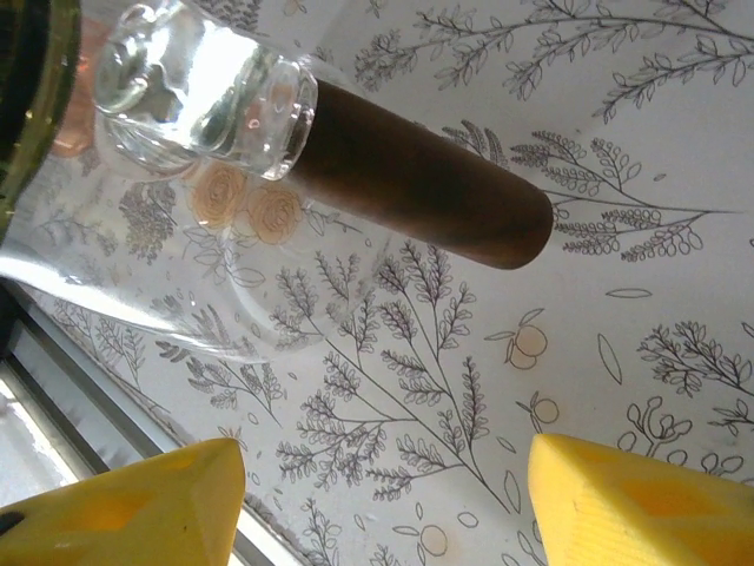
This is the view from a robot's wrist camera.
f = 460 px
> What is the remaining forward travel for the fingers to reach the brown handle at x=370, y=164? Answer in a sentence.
To be level with the brown handle at x=370, y=164, the gripper must still advance 12 millimetres.
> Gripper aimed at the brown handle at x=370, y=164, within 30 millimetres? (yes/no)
No
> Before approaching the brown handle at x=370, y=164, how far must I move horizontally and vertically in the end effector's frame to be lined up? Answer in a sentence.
To center the brown handle at x=370, y=164 on the tool axis, the gripper moves 3 millimetres to the left and 56 millimetres up.
